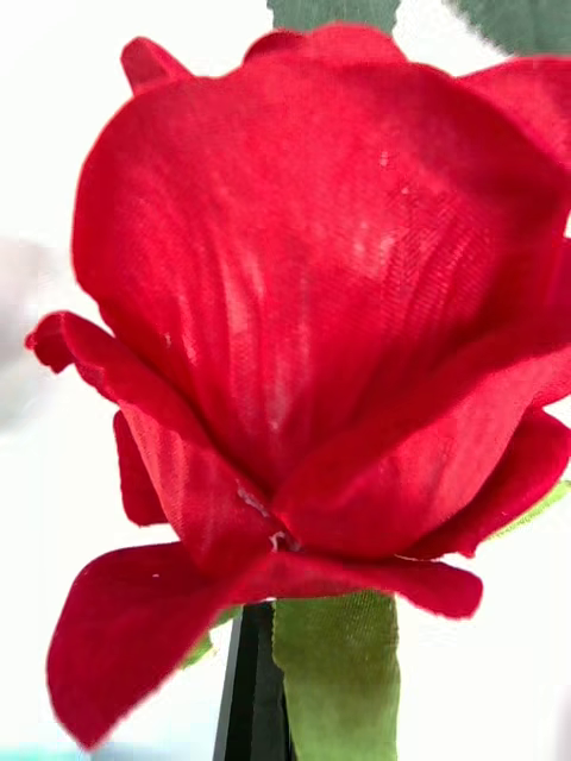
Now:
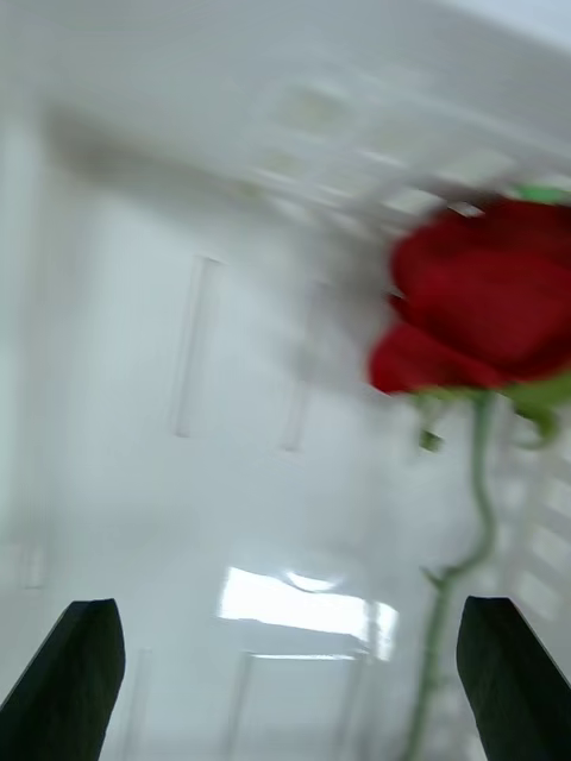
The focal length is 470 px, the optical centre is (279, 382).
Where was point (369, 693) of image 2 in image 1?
out of view
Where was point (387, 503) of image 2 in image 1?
out of view
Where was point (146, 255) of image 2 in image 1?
out of view
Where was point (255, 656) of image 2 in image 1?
out of view
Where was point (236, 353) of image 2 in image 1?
out of view
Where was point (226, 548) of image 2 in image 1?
out of view
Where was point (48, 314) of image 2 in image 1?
out of view
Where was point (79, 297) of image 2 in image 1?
out of view
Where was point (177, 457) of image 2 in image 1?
out of view
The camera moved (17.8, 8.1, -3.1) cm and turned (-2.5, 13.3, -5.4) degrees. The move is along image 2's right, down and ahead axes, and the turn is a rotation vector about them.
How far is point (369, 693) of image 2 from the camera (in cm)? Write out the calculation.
In image 1: out of view, so can't triangulate
Estimated depth ≈ 24.9 cm
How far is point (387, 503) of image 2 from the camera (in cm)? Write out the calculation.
In image 1: out of view, so can't triangulate
Estimated depth ≈ 22.7 cm
